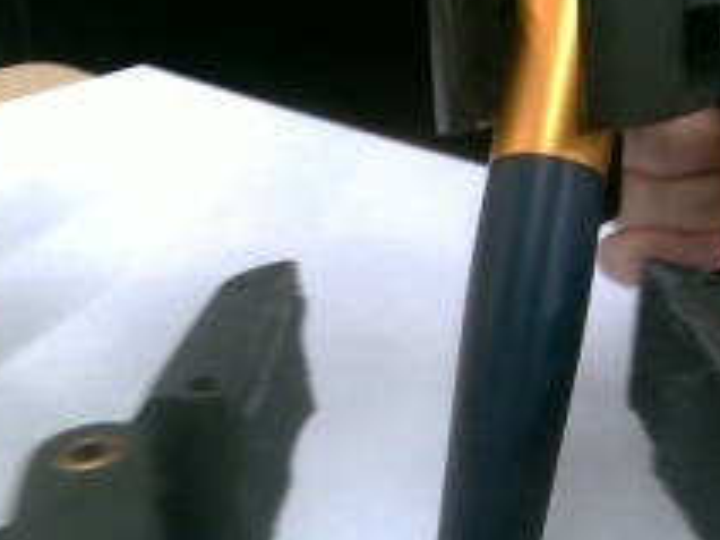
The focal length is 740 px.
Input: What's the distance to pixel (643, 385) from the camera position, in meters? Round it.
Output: 0.10 m.
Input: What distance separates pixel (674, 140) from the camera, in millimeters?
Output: Around 174 mm.
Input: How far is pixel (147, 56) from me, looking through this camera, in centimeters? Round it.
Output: Close to 124 cm.
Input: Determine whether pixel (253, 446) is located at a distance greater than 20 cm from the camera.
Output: nope
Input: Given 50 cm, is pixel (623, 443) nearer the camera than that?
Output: yep
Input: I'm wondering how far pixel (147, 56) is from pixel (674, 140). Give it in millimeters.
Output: roughly 1195 mm
